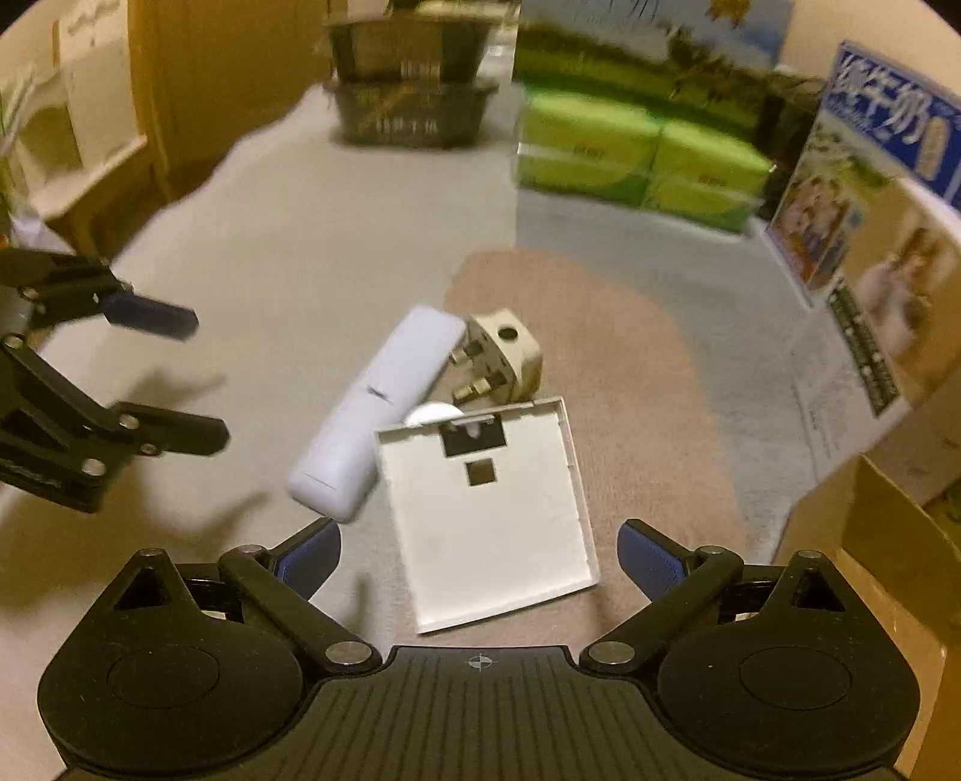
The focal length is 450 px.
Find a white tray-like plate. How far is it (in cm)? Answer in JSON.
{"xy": [509, 543], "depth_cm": 18.3}
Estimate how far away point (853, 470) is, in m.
0.16
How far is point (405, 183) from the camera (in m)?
0.40
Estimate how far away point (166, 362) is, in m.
0.24
